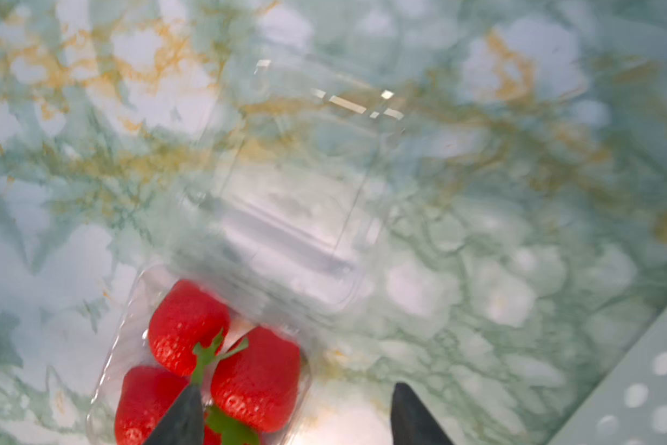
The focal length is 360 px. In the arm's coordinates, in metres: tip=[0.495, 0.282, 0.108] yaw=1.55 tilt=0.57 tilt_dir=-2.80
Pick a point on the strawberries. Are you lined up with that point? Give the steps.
Strawberries: at (185, 324)
Going straight down, the gripper lands at: (327, 320)
Offset right in the image ~ -0.065 m
Offset up in the image ~ 0.000 m
Image right, in the arm's axes = (cos(yaw), sin(yaw)) = (cos(1.55), sin(1.55)) = (0.021, 1.000)
Image up, in the arm's axes = (-sin(yaw), cos(yaw)) = (-1.000, 0.021)
Move = offset right * image right + offset up * image up = -0.065 * (0.021, 1.000) + 0.000 * (-1.000, 0.021) = (-0.001, -0.065) m
New position = tip + move = (0.495, 0.282) + (-0.001, -0.065) = (0.494, 0.217) m
Distance to move = sqrt((-0.001)**2 + (-0.065)**2) = 0.065 m
Lined up (within 0.02 m)? 0.065 >= 0.02, so no
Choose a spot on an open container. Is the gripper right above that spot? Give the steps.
Open container: at (136, 297)
Going straight down, the gripper lands at: (327, 320)
Offset right in the image ~ -0.110 m
Offset up in the image ~ 0.005 m
Image right, in the arm's axes = (cos(yaw), sin(yaw)) = (cos(1.55), sin(1.55)) = (0.021, 1.000)
Image up, in the arm's axes = (-sin(yaw), cos(yaw)) = (-1.000, 0.021)
Move = offset right * image right + offset up * image up = -0.110 * (0.021, 1.000) + 0.005 * (-1.000, 0.021) = (-0.007, -0.110) m
New position = tip + move = (0.495, 0.282) + (-0.007, -0.110) = (0.488, 0.172) m
Distance to move = sqrt((-0.007)**2 + (-0.110)**2) = 0.110 m
Lined up (within 0.02 m)? 0.110 >= 0.02, so no
